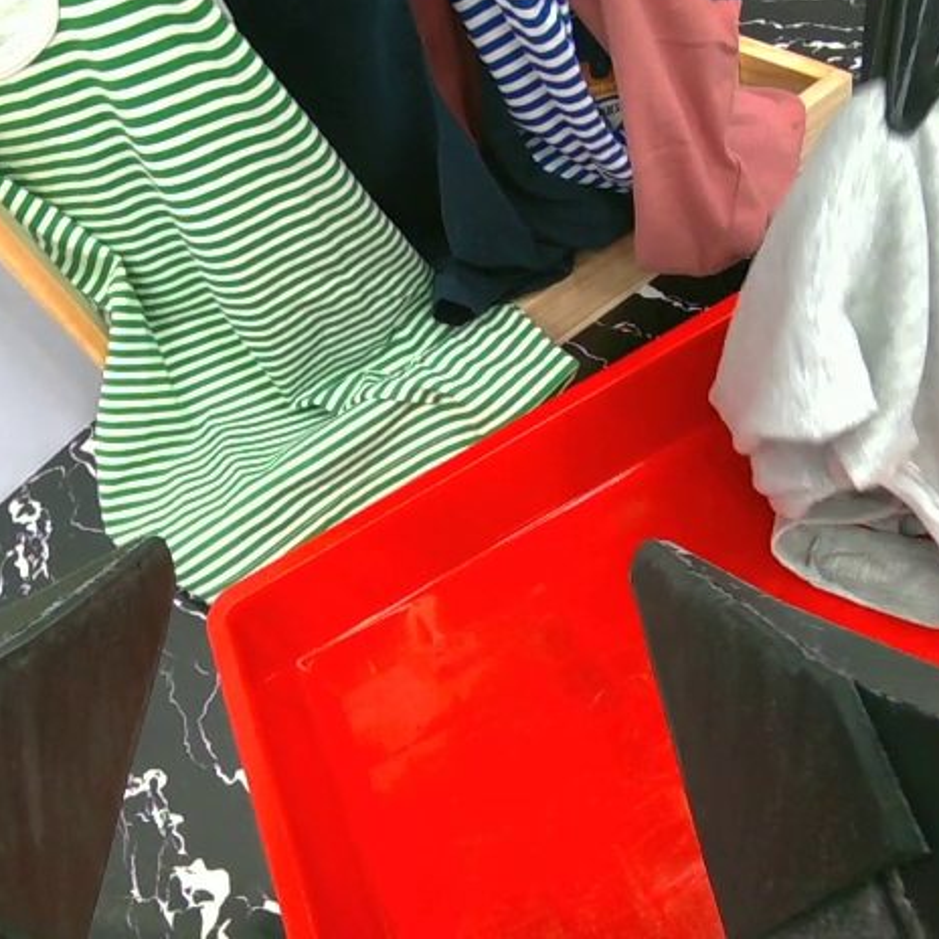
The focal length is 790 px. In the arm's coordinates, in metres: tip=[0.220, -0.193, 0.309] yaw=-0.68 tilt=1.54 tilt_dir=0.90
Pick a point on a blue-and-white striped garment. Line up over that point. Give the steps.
Blue-and-white striped garment: pixel (513, 9)
Spot straight below the gripper: (624, 869)
Gap right in the picture ≈ 0.033 m, after correcting for the viewing angle (in raw pixels, the point is left of the landing spot)
Gap up in the picture ≈ 0.294 m
Picture right, in the arm's axes = (cos(yaw), sin(yaw)) = (cos(-0.68), sin(-0.68)) = (0.778, -0.629)
Picture up, in the arm's axes = (-sin(yaw), cos(yaw)) = (0.629, 0.778)
Move = gap right × picture right + gap up × picture up = 0.033 × (0.778, -0.629) + 0.294 × (0.629, 0.778) = (0.211, 0.208) m
Target = tip + move = (0.220, -0.193) + (0.211, 0.208) = (0.431, 0.015) m
Distance to move = √(0.211² + 0.208²) = 0.296 m
Already lined up (within 0.02 m)? 0.296 ≥ 0.02, so no
